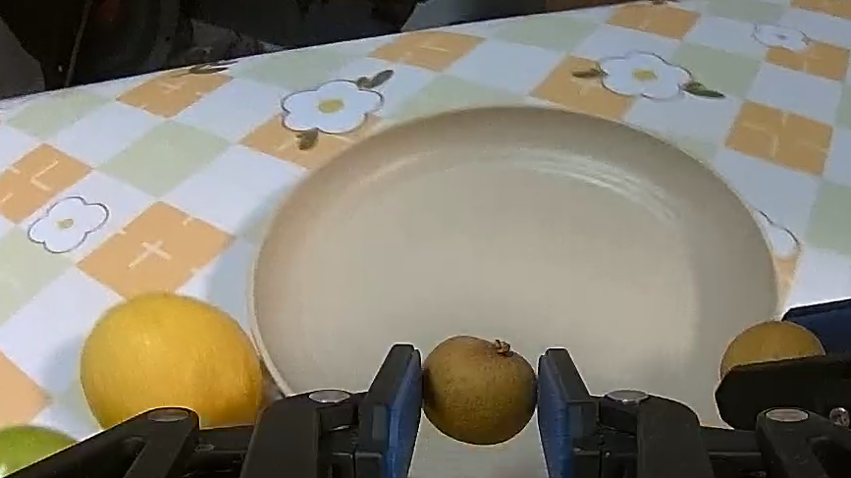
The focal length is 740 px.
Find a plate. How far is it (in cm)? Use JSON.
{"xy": [538, 229], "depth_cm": 30.7}
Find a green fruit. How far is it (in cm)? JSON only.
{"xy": [3, 451], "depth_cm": 17.4}
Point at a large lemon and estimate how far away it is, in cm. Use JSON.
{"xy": [161, 348], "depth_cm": 20.0}
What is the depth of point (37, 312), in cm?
27.3
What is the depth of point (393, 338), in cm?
26.3
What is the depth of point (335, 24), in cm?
106.1
